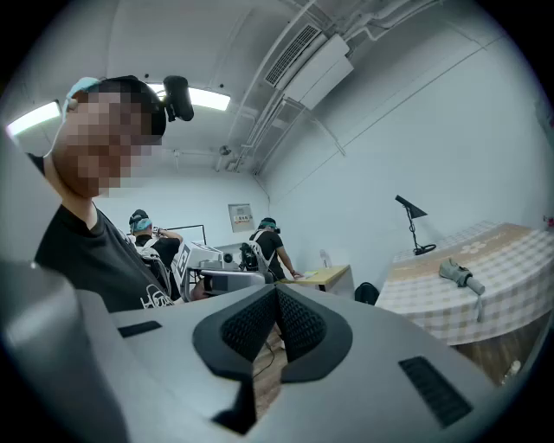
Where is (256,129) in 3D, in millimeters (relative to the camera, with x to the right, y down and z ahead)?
(-312, -1560, 1983)

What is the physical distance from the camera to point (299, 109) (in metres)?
1.769

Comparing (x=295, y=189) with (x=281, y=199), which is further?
(x=281, y=199)

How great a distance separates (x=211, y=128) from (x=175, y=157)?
80.0cm

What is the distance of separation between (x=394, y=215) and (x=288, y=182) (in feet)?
5.768

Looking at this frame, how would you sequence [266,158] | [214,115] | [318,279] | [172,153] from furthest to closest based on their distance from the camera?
[266,158] → [172,153] → [214,115] → [318,279]

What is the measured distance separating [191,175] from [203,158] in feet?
1.321

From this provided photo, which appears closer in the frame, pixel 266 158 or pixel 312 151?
pixel 312 151

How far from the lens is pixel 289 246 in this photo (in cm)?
246.5

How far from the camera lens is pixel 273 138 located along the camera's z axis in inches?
92.11

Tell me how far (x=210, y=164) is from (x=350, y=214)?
2702 millimetres

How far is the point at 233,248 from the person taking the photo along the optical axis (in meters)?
2.186

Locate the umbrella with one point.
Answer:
(460, 278)

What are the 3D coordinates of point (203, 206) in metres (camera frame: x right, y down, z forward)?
(-1.276, -0.233, 2.173)

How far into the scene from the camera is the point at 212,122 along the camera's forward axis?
1.666 meters

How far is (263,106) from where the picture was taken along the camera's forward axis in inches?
67.46

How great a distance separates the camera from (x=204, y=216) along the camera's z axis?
211.9 centimetres

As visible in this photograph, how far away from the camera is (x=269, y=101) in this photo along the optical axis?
5.076 ft
